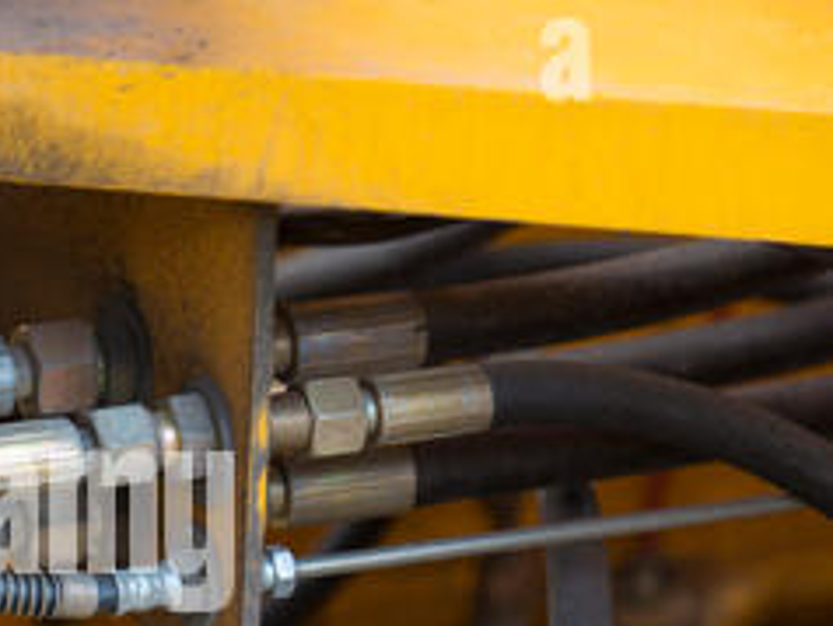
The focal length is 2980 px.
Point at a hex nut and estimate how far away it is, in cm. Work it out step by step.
Position in the image: (61, 365)
Edges: (54, 319), (68, 414)
Apparent span = √((68 − 54)² + (414 − 319)²) = 96 px
Actual span ≈ 3.2 cm
Distance = focal length × actual span / apparent span = 2980 × 3.2 / 96 = 99.3 cm
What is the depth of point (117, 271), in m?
1.021
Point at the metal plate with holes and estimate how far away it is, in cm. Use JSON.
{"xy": [180, 319], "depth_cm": 98.6}
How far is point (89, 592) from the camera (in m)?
0.981
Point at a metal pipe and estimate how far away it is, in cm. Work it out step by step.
Position in the image: (533, 536)
Edges: (267, 571), (799, 508)
Apparent span = √((799 − 267)² + (571 − 508)²) = 536 px
Actual span ≈ 19.6 cm
Distance = focal length × actual span / apparent span = 2980 × 19.6 / 536 = 109.0 cm
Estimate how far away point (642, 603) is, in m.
1.666
